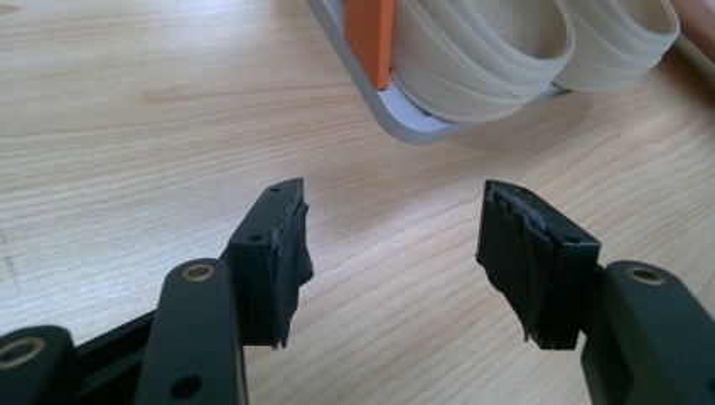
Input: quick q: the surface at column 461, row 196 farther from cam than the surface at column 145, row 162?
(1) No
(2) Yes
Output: (2) Yes
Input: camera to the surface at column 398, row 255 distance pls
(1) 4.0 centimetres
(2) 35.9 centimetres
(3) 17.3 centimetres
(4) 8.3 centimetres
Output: (3) 17.3 centimetres
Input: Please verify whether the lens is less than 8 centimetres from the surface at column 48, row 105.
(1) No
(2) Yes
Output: (1) No
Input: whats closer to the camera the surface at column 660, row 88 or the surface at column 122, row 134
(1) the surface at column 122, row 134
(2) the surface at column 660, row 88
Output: (1) the surface at column 122, row 134
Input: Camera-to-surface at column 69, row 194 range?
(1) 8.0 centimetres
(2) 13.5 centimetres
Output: (2) 13.5 centimetres
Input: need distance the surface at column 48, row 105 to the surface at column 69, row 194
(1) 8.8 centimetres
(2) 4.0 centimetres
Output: (2) 4.0 centimetres
